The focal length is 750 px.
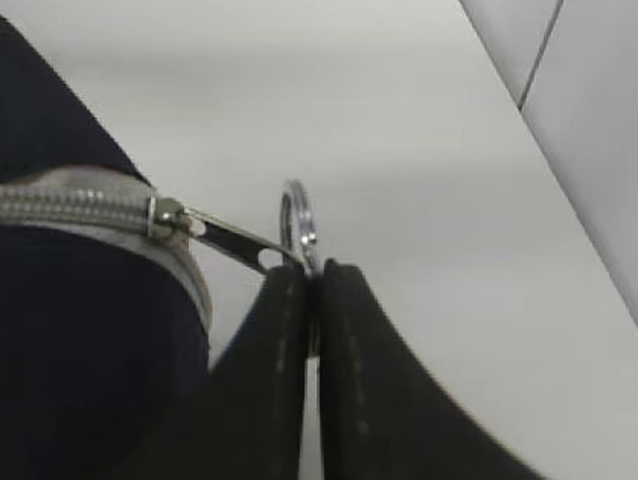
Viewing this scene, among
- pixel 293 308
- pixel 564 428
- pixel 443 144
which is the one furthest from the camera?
pixel 443 144

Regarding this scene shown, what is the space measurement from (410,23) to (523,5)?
0.081m

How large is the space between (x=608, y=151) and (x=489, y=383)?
0.146 m

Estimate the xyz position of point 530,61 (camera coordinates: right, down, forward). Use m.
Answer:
(0.137, -0.115, 0.474)

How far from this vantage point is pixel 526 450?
320mm

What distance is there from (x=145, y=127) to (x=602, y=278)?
10.30 inches

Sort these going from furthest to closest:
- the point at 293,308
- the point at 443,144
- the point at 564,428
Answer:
the point at 443,144 → the point at 564,428 → the point at 293,308

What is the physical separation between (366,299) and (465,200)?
0.315m

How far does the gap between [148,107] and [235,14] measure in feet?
0.376

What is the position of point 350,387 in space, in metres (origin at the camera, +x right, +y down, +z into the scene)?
(0.004, 0.016, 0.085)

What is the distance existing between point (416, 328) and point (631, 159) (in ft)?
0.459

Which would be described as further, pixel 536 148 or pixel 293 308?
pixel 536 148

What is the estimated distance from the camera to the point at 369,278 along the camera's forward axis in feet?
1.214

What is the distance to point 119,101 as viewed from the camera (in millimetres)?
443

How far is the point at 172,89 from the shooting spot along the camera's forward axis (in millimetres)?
453

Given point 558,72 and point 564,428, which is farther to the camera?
point 558,72

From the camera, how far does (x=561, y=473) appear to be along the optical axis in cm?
31.3

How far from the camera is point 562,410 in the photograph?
1.089 ft

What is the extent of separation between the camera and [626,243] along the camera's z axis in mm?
384

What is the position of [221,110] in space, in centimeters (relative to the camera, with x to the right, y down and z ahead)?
(-5.9, -7.8, 44.4)

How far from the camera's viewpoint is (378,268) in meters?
0.374

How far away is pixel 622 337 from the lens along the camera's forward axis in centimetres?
35.9
